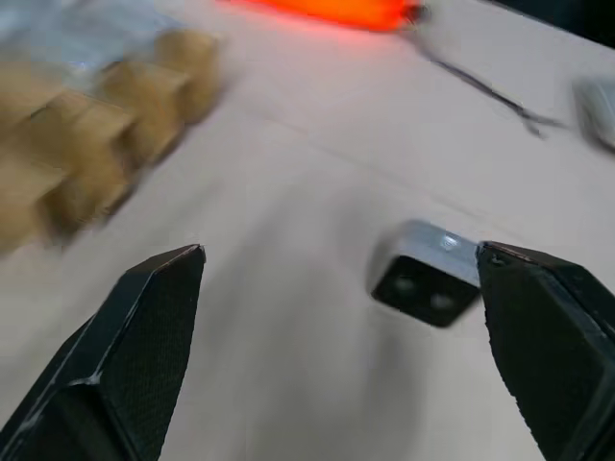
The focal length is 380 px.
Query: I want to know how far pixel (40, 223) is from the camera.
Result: It's 14cm away.
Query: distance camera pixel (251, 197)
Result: It's about 20cm away.
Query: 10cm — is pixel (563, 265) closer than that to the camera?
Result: Yes.
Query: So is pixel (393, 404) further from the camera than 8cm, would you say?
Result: Yes.
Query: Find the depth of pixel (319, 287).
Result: Its depth is about 18cm.
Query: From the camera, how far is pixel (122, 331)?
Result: It's roughly 6cm from the lens.
